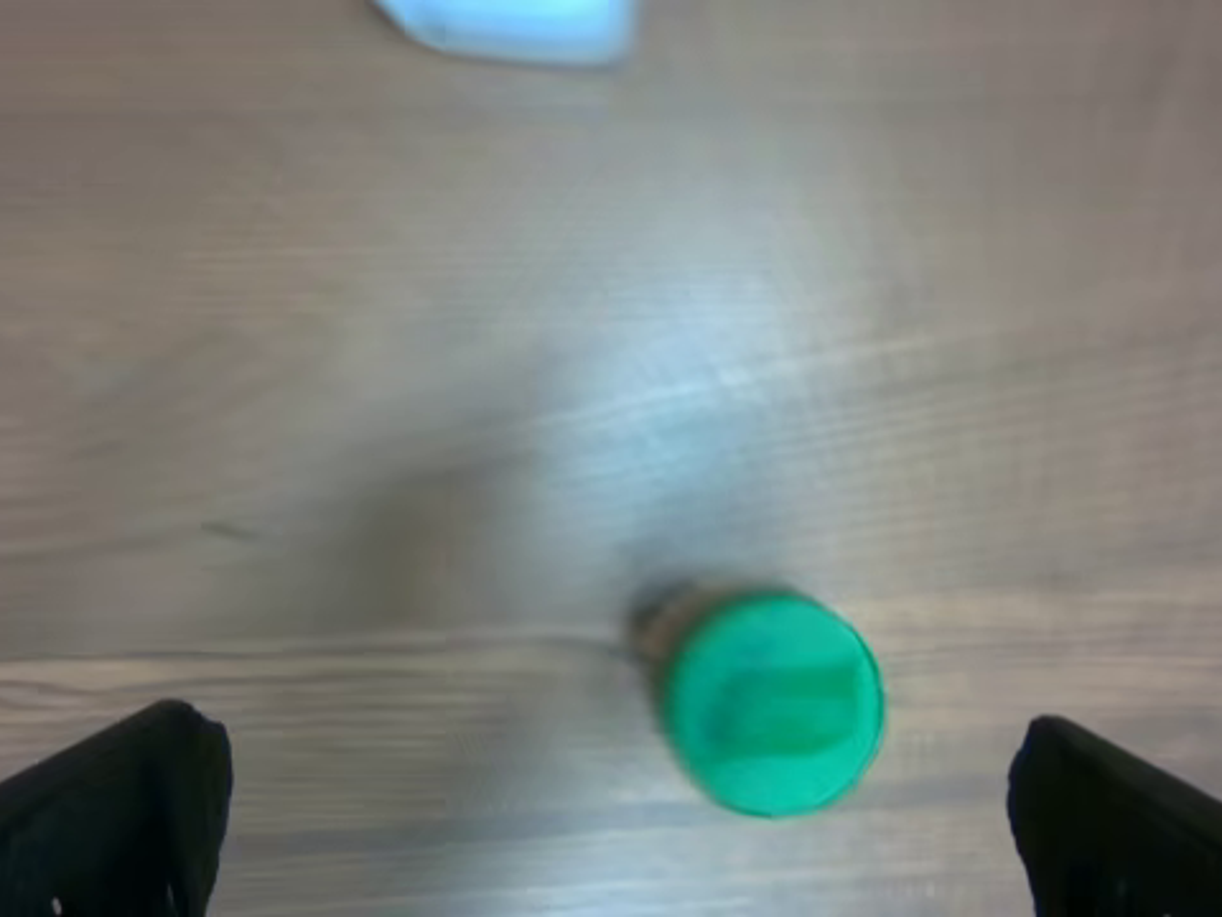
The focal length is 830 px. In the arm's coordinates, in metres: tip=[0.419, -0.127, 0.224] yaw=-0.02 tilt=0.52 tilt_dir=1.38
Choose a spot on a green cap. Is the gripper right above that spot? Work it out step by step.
Green cap: at (775, 691)
Where the gripper would land: (551, 576)
Gap right in the picture ≈ 0.065 m
Gap up in the picture ≈ -0.027 m
Picture right, in the arm's axes = (cos(yaw), sin(yaw)) = (cos(-0.02), sin(-0.02)) = (1.000, -0.020)
Picture up, in the arm's axes = (-sin(yaw), cos(yaw)) = (0.020, 1.000)
Move = gap right · picture right + gap up · picture up = 0.065 · (1.000, -0.020) + (-0.027) · (0.020, 1.000) = (0.064, -0.028) m
New position = tip + move = (0.419, -0.127) + (0.064, -0.028) = (0.483, -0.155) m
Distance to move = √(0.064² + (-0.028)²) = 0.070 m
Lined up (within 0.02 m)? 0.070 ≥ 0.02, so no
